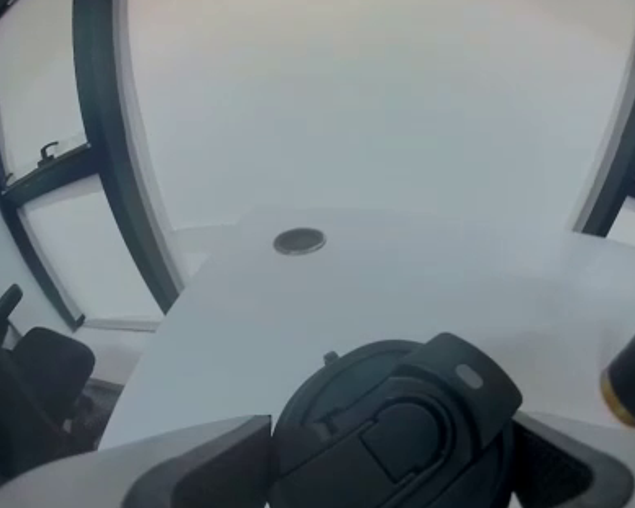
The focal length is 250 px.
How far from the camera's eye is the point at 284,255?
12.98 inches

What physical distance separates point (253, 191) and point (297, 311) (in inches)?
25.93

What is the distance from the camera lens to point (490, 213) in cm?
71.5

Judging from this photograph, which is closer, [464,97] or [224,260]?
[224,260]

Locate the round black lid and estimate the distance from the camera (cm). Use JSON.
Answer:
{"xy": [394, 461], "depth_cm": 6.8}

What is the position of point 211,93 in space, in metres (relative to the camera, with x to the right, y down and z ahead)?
(-0.322, -0.459, 0.675)

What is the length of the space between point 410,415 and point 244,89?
82.4 centimetres

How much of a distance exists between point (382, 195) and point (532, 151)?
518 millimetres

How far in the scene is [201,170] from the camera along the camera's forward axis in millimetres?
804

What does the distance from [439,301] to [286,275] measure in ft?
0.58

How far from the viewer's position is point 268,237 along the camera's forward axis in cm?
37.2

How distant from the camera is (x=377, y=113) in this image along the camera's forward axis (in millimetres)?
642

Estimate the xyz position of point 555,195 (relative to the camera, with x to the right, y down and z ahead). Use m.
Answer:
(0.818, -0.252, 0.614)

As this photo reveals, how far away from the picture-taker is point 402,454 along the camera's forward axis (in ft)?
0.22

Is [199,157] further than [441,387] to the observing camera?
Yes

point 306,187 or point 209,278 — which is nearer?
point 209,278

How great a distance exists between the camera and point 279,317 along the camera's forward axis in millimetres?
243

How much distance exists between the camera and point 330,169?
0.75m
